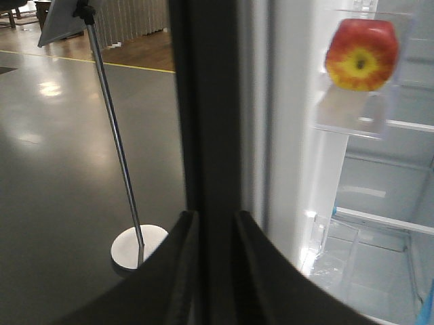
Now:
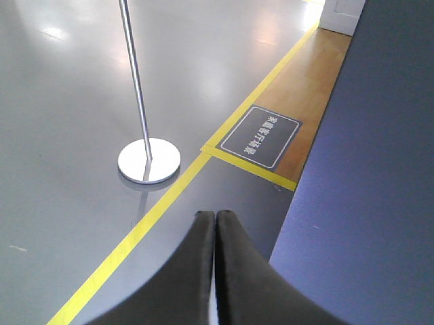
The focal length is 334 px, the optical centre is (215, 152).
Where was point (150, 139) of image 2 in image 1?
[141, 226]
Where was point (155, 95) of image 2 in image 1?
[139, 183]
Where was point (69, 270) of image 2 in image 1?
out of view
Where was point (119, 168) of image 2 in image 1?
[113, 260]
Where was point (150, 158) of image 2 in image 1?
[142, 245]
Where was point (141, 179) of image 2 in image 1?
[136, 267]
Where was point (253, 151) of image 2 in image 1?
hidden
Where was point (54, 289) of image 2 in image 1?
out of view
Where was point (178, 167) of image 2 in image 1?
hidden
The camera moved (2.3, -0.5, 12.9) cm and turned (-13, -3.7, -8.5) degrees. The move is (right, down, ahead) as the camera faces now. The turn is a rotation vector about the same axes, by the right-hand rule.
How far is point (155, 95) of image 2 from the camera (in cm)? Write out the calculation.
Match in image 1: (139, 183)
Lens distortion: small
Without the rotation = (139, 183) rotated by (13, 3.7, 8.5) degrees = (163, 97)
Shift in x = 163 - 155 = 8 px, too small to triangulate
Estimated depth ≈ 191.7 cm
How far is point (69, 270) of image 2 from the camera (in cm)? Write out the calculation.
Match in image 1: out of view, so can't triangulate
Estimated depth ≈ 111.6 cm
